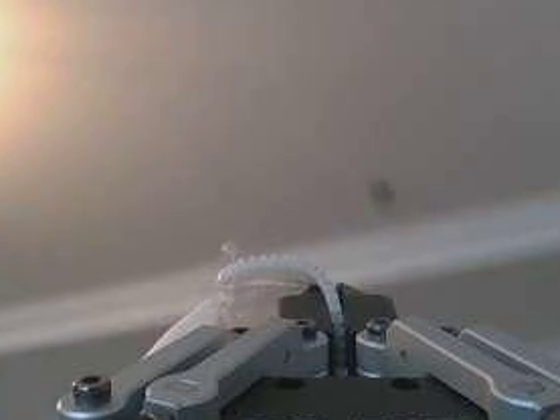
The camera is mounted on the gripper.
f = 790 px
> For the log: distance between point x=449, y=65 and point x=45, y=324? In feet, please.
About 4 ft.
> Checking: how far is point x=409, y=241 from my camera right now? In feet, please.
About 7 ft.
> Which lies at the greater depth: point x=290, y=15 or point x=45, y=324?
Point x=45, y=324.
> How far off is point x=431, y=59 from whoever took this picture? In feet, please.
About 5 ft.
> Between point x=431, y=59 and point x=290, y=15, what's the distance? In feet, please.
About 1 ft.
